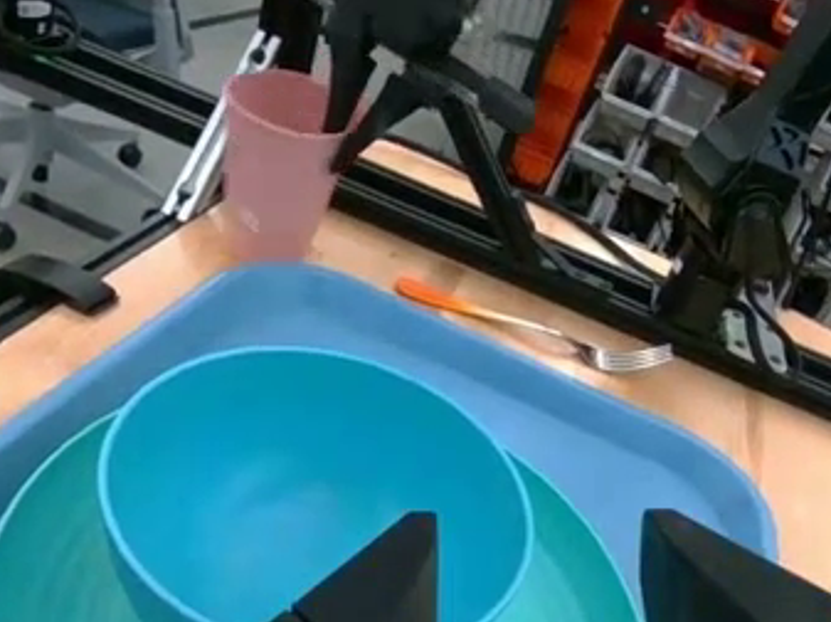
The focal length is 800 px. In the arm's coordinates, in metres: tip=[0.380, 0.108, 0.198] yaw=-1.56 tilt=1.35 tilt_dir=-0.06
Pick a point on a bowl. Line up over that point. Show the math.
Bowl: pixel (311, 485)
Where the gripper would land: below the image
Gap right in the image ~ -0.029 m
Gap up in the image ~ 0.167 m
Image right, in the arm's axes = (cos(yaw), sin(yaw)) = (cos(-1.56), sin(-1.56)) = (0.011, -1.000)
Image up, in the arm's axes = (-sin(yaw), cos(yaw)) = (1.000, 0.011)
Move = gap right * image right + gap up * image up = -0.029 * (0.011, -1.000) + 0.167 * (1.000, 0.011) = (0.167, 0.031) m
New position = tip + move = (0.380, 0.108) + (0.167, 0.031) = (0.547, 0.139) m
Length of the move = sqrt(0.167**2 + 0.031**2) = 0.170 m
Lined up to begin with (within 0.02 m)? 0.170 >= 0.02, so no
